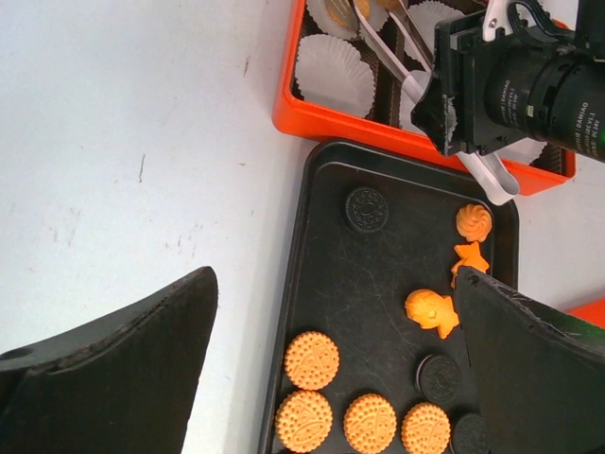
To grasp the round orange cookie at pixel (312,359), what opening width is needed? About 4.8 centimetres across.
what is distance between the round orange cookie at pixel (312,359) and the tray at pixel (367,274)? About 9.5 centimetres, straight-line.
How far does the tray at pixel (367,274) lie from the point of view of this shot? Roughly 39.0 centimetres from the viewpoint.
